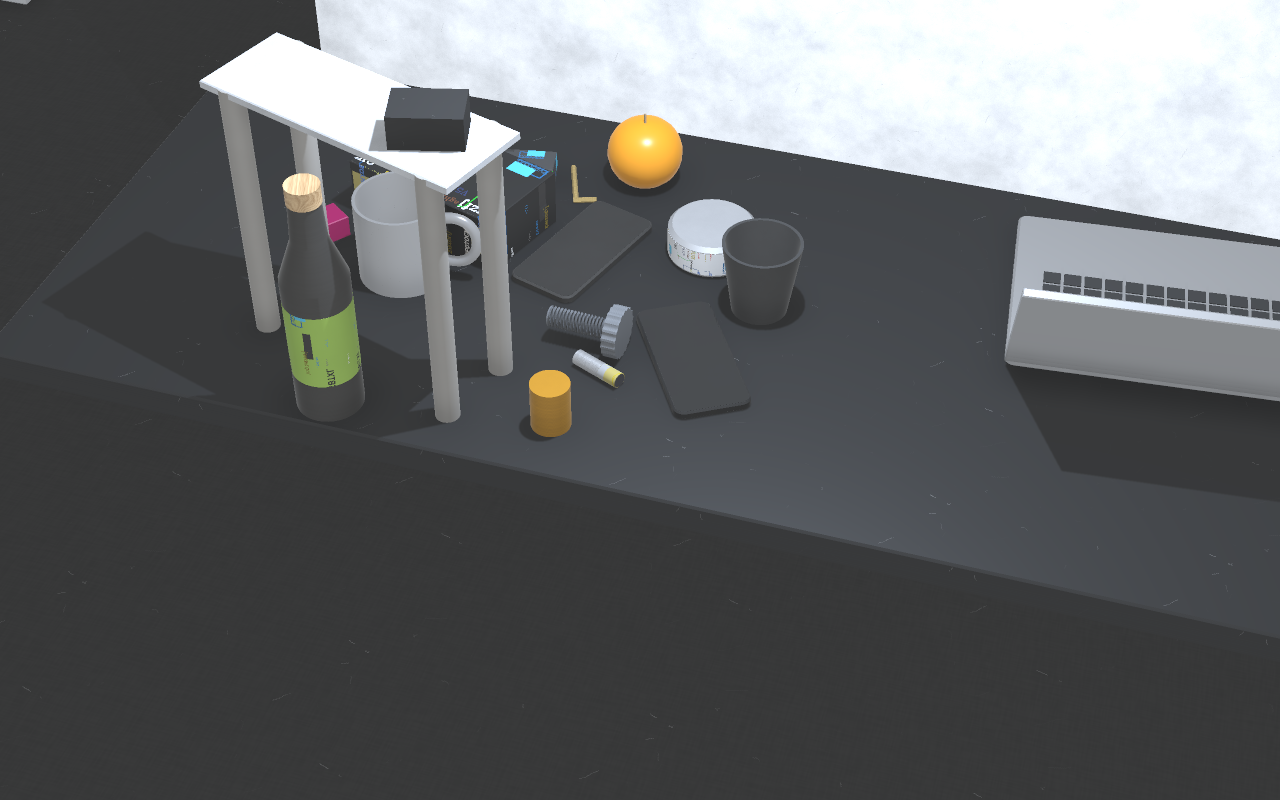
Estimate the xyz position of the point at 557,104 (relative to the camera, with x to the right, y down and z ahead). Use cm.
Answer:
(-9.8, -35.2, 230.0)

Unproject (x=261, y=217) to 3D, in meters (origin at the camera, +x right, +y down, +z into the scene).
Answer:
(-0.331, -0.159, 1.684)

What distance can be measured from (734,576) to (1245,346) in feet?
3.041

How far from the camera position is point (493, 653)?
2.281m

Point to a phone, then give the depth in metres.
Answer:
(582,251), 1.843 metres

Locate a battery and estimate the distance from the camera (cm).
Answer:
(598,368), 171.0 cm

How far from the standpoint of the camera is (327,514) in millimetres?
2450

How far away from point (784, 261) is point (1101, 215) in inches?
13.73

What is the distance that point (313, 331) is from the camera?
160.7 cm

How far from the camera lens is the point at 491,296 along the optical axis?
1.661 meters

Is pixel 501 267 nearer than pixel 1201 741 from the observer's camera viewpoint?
Yes

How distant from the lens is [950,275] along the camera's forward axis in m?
1.832

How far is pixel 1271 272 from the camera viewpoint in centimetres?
181.8

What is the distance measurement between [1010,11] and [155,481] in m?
1.227

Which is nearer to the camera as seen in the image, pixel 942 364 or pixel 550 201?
pixel 942 364

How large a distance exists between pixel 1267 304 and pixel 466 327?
739 mm

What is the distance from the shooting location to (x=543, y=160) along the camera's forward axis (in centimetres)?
192.6

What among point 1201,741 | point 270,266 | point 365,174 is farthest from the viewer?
point 1201,741

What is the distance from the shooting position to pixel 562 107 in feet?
7.550
